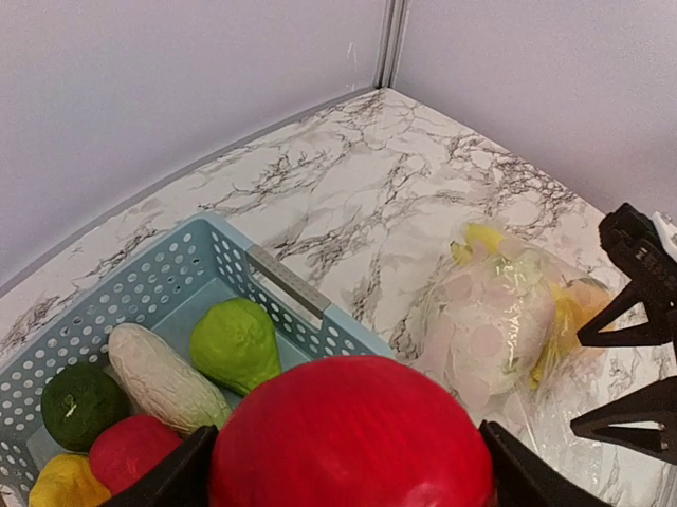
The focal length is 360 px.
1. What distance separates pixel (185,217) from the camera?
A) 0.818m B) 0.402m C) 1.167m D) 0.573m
B)
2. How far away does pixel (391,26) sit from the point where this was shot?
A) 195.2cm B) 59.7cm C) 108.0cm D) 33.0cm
B)
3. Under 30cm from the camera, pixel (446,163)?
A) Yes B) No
B)
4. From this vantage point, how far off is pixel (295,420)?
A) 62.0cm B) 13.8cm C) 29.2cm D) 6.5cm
D)
